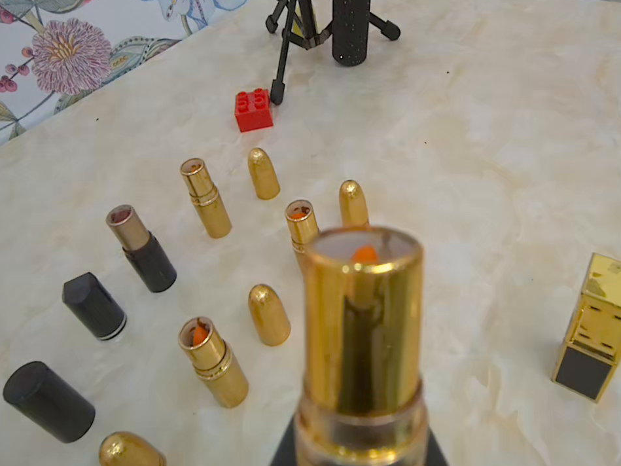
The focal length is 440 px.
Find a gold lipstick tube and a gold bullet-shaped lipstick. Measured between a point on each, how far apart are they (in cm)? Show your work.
Gold lipstick tube: at (211, 355), depth ≈ 21.1 cm
Gold bullet-shaped lipstick: at (263, 175), depth ≈ 34.4 cm
Difference across the image ≈ 8.3 cm
Depth difference = 34.4 - 21.1 = 13.3 cm
Straight-line distance = √(difference across the image² + depth difference²) = √(8.3² + 13.3²) = 15.7 cm
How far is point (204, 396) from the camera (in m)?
0.25
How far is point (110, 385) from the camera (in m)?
0.26
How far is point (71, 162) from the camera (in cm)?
42.0
